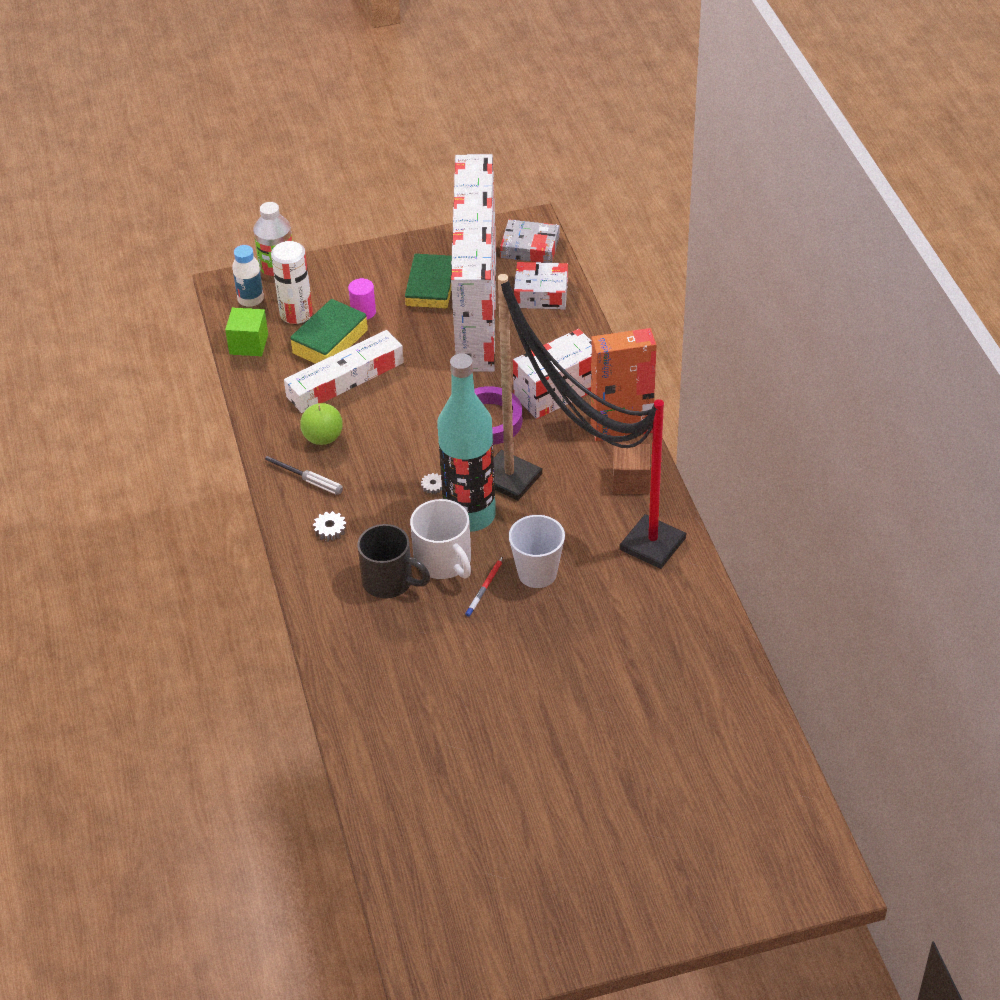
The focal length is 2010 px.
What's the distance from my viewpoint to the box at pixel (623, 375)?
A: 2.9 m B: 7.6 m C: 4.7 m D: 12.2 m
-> A
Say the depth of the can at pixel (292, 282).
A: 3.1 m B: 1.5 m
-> A
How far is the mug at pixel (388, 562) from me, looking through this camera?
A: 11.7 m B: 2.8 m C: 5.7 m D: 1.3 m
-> B
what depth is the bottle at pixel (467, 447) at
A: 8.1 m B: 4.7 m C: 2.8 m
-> C
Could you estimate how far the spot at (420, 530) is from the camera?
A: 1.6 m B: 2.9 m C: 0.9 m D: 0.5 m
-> B
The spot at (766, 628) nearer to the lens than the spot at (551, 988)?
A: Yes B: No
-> B
